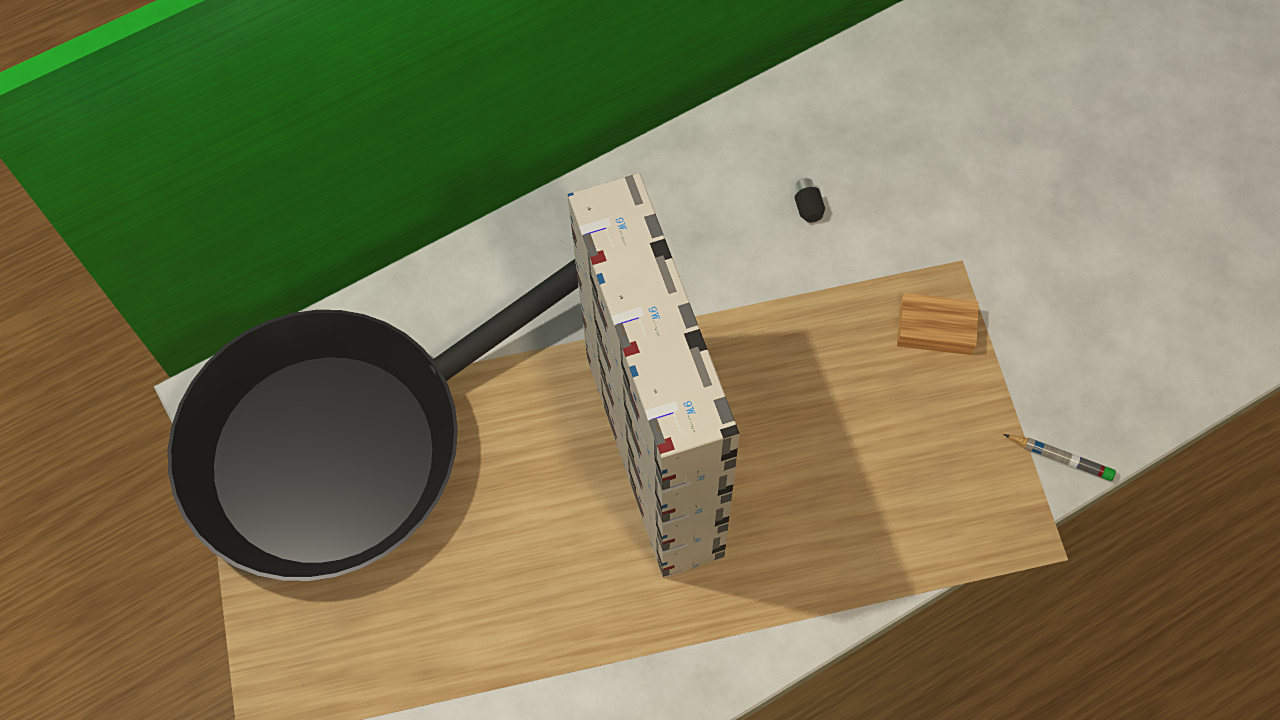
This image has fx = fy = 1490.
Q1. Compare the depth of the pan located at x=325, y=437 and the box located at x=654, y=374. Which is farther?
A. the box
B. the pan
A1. B. the pan

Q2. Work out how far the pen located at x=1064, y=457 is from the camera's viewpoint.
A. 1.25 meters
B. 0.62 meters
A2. A. 1.25 meters

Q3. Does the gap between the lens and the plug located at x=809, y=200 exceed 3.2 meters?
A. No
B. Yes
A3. A. No

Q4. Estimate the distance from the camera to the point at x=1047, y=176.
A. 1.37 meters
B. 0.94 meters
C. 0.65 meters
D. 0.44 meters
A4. A. 1.37 meters

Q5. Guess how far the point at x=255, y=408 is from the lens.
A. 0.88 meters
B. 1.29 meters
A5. B. 1.29 meters

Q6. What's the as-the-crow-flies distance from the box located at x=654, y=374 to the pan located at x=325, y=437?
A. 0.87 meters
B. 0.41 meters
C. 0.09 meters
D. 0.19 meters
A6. B. 0.41 meters

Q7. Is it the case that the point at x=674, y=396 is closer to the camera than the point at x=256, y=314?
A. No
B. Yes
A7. B. Yes

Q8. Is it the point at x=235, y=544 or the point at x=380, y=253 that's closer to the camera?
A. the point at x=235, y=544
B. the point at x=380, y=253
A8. A. the point at x=235, y=544

